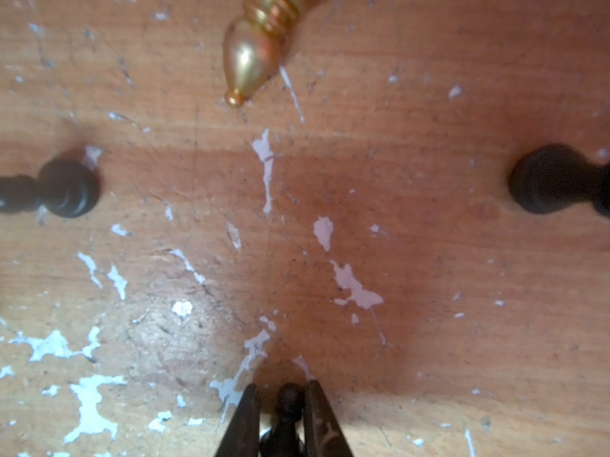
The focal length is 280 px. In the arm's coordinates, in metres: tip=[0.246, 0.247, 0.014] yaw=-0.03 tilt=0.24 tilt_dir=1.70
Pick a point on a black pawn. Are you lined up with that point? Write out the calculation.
Black pawn: pixel (282, 449)
Spot straight below the gripper: (285, 398)
Offset right in the image ~ -0.001 m
Offset up in the image ~ -0.007 m
Image right, in the arm's axes = (cos(yaw), sin(yaw)) = (cos(-0.03), sin(-0.03)) = (1.000, -0.030)
Image up, in the arm's axes = (-sin(yaw), cos(yaw)) = (0.030, 1.000)
Move = offset right * image right + offset up * image up = -0.001 * (1.000, -0.030) + (-0.007) * (0.030, 1.000) = (-0.001, -0.007) m
Goal = tip + move = (0.246, 0.247) + (-0.001, -0.007) = (0.245, 0.240) m
Length of the move = sqrt((-0.001)**2 + (-0.007)**2) = 0.007 m
Lined up (within 0.02 m)? 0.007 < 0.02, so yes
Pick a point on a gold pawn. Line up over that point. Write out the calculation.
Gold pawn: pixel (257, 33)
Spot straight below the gripper: (285, 398)
Offset right in the image ~ -0.007 m
Offset up in the image ~ 0.099 m
Image right, in the arm's axes = (cos(yaw), sin(yaw)) = (cos(-0.03), sin(-0.03)) = (1.000, -0.030)
Image up, in the arm's axes = (-sin(yaw), cos(yaw)) = (0.030, 1.000)
Move = offset right * image right + offset up * image up = -0.007 * (1.000, -0.030) + 0.099 * (0.030, 1.000) = (-0.004, 0.099) m
Goal = tip + move = (0.246, 0.247) + (-0.004, 0.099) = (0.242, 0.346) m
Length of the move = sqrt((-0.004)**2 + 0.099**2) = 0.099 m
Lined up already (within 0.02 m)? 0.099 >= 0.02, so no
